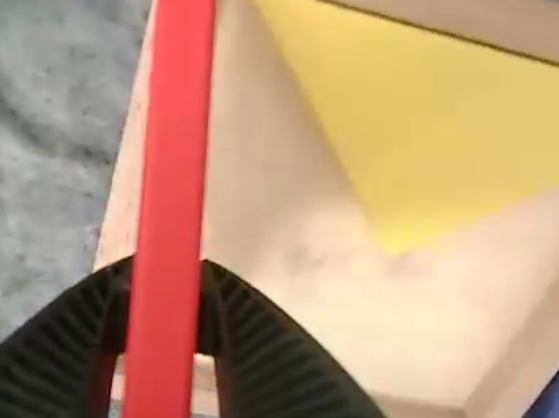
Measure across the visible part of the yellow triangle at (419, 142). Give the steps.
True size ≈ 4.8 cm
Opposite edges: (390, 251), (448, 36)
Size in pixels = sqrt((448 - 390)^2 + (251 - 36)^2) = 223 px
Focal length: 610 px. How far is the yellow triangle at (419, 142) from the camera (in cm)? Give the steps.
Distance = focal length * true size / size in pixels = 610 * 4.8 / 223 = 13.1 cm
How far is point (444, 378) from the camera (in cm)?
16.9
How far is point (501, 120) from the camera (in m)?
0.121
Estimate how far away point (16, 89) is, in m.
0.131
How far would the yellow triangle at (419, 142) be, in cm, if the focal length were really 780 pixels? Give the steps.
Distance = focal length * true size / size in pixels = 780 * 4.8 / 223 = 16.8 cm
